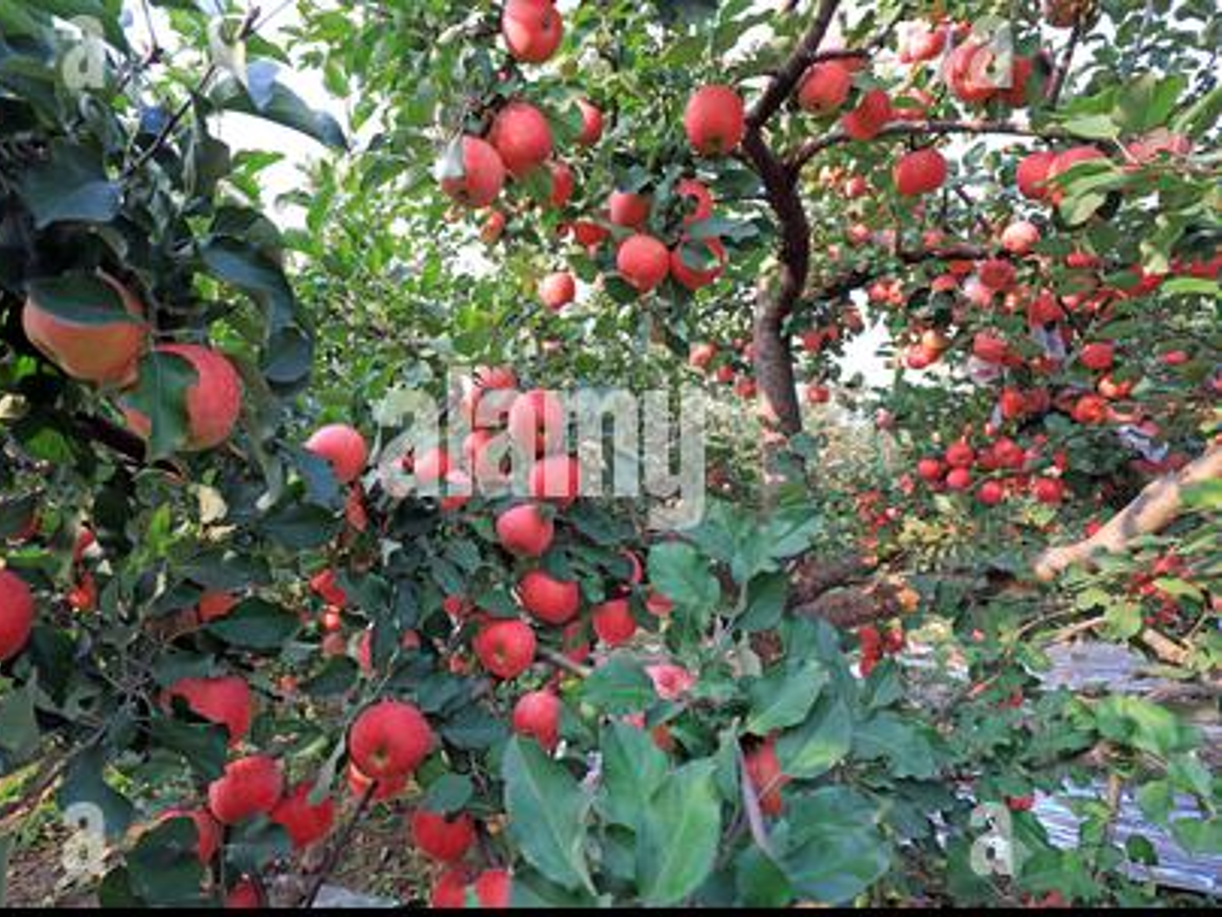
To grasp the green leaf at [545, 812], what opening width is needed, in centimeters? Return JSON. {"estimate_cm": 4.1}
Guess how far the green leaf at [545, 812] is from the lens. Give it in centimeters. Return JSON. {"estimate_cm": 47.2}
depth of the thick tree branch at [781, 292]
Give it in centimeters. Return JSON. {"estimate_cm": 150.1}
